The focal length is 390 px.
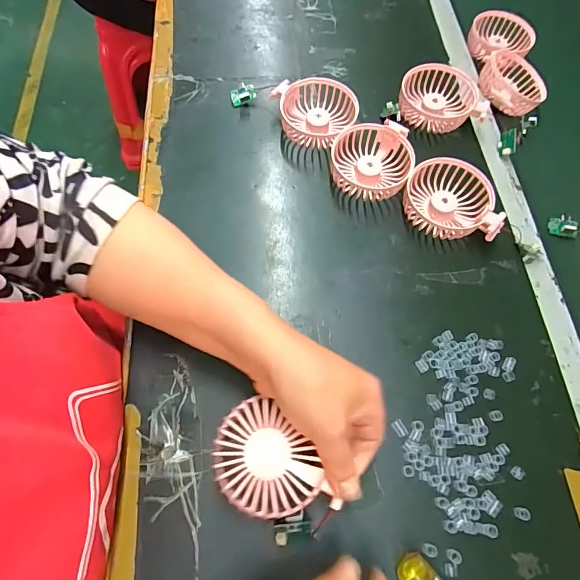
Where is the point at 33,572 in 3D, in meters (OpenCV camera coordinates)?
(-0.143, 0.158, 0.216)

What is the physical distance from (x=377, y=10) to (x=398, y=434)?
22.66 inches

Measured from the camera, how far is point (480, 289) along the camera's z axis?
0.387 meters

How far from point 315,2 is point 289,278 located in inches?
17.17

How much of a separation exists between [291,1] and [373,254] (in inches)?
16.38

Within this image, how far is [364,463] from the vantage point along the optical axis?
299 millimetres

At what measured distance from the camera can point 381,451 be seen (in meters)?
0.331

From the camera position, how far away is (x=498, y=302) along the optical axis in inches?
14.99

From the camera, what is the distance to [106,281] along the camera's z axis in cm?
28.9

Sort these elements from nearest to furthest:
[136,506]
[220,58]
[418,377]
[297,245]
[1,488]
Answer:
[1,488] < [136,506] < [418,377] < [297,245] < [220,58]

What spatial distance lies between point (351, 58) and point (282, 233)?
28.8 centimetres

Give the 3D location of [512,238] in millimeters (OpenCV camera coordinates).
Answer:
(234, -54, 405)

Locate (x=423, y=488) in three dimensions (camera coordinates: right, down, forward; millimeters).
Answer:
(111, 164, 318)

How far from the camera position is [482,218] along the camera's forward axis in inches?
15.01

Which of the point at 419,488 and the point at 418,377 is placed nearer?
the point at 419,488

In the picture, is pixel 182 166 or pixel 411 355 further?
pixel 182 166

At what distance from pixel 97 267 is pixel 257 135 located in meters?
0.273

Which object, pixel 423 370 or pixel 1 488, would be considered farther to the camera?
pixel 423 370

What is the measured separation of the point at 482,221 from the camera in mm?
381

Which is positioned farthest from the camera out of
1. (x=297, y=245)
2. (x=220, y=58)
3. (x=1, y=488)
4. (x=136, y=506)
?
(x=220, y=58)

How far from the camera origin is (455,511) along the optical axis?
31.0 cm

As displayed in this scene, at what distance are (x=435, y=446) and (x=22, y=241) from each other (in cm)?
35.1

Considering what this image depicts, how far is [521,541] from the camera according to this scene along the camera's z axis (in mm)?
302
